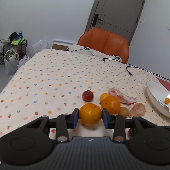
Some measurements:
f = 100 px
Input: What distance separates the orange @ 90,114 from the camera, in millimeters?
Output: around 136 millimeters
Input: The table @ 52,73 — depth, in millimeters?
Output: around 276 millimeters
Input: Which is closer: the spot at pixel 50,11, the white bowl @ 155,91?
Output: the white bowl @ 155,91
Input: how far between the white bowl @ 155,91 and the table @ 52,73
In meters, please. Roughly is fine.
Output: around 0.40 meters
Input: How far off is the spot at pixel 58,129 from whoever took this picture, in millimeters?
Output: around 73 millimeters
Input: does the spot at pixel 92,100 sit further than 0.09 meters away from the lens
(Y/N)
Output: Y
